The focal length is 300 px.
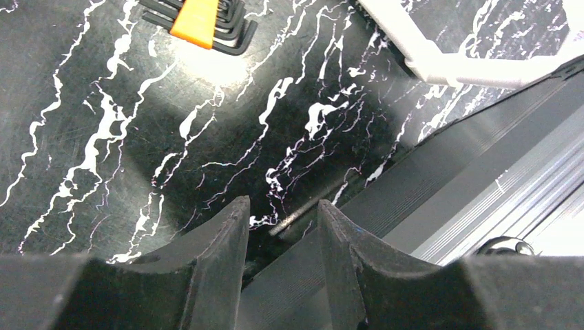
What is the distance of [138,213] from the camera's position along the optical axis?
0.266m

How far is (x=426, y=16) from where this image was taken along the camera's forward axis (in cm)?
32.7

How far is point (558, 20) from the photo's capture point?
435 millimetres

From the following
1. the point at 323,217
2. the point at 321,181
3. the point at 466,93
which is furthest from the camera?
the point at 466,93

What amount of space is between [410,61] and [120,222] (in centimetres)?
33.2

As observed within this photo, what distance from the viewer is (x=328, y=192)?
1.177 ft

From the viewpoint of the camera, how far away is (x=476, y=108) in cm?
42.7

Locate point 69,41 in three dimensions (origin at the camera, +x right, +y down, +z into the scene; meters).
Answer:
(-0.148, -0.086, 0.201)

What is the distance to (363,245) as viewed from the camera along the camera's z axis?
0.085m

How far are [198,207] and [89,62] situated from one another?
0.151 meters

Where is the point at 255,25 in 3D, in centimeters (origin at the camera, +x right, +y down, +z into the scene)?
(-2.5, -11.5, 24.0)

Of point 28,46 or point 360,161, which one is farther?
point 360,161

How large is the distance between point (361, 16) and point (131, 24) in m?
0.207

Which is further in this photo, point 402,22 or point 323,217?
point 402,22

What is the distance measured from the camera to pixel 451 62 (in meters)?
0.304

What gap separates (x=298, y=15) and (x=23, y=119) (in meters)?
0.228

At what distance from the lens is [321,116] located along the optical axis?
0.315m

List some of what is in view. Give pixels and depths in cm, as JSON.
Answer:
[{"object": "orange holder", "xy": [200, 21], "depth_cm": 22.2}]
